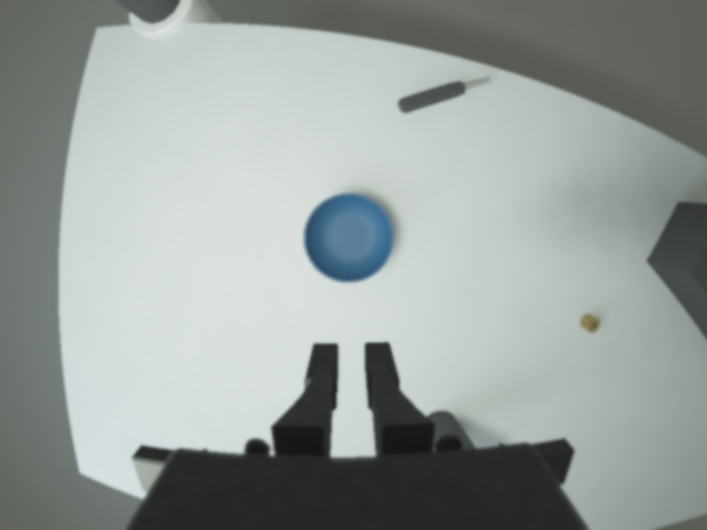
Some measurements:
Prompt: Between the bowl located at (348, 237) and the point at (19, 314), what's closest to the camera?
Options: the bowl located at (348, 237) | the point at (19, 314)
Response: the bowl located at (348, 237)

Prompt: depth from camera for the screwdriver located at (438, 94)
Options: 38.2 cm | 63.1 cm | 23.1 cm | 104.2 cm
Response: 38.2 cm

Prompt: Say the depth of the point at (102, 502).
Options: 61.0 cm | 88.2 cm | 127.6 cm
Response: 127.6 cm

